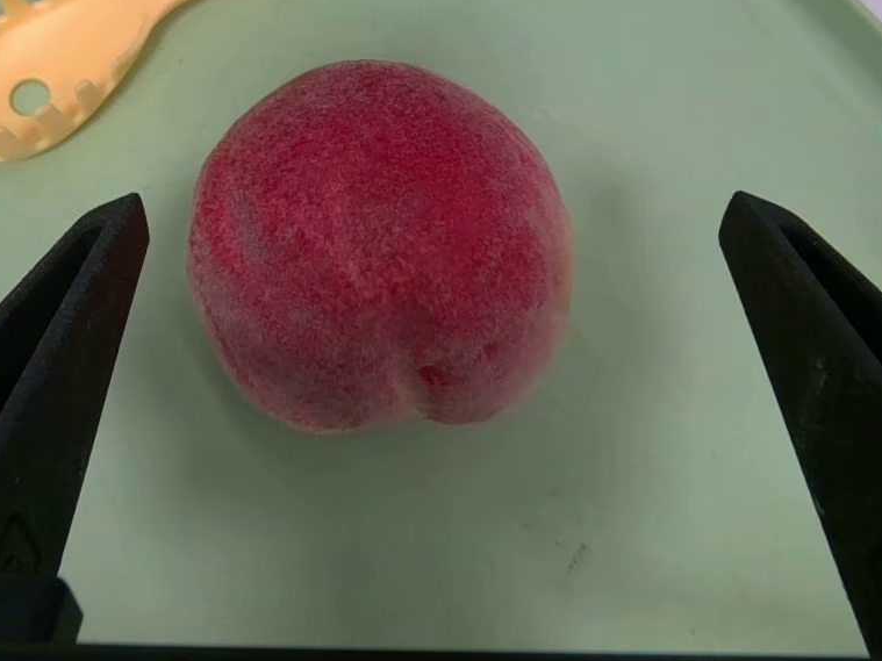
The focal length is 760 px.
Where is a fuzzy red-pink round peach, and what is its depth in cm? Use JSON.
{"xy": [378, 264], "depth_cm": 10.7}
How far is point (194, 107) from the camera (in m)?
0.190
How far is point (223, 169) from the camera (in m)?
0.126
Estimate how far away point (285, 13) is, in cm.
20.0
